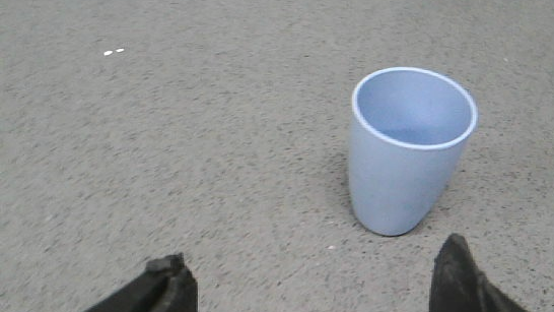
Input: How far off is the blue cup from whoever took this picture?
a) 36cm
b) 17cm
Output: a
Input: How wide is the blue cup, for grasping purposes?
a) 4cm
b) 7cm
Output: b
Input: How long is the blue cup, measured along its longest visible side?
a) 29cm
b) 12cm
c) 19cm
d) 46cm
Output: b
